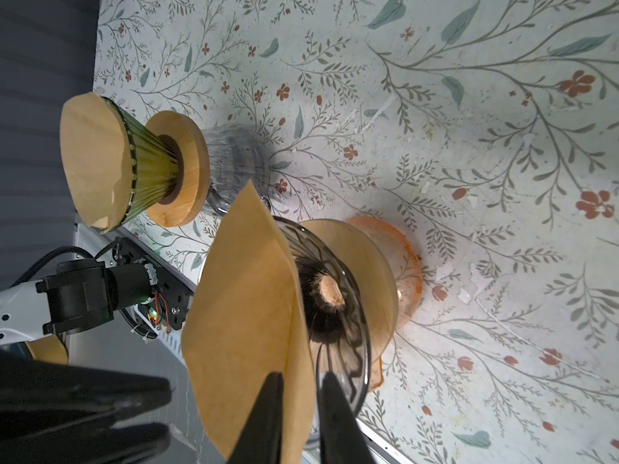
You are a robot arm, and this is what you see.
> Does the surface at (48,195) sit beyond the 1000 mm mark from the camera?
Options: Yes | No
No
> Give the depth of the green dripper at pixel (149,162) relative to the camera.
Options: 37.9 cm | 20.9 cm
20.9 cm
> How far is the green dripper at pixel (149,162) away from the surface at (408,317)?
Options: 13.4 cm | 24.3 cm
24.3 cm
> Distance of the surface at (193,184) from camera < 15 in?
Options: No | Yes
Yes
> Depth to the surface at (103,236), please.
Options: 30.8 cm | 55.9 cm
55.9 cm
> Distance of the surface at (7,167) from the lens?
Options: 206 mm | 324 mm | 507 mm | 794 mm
507 mm
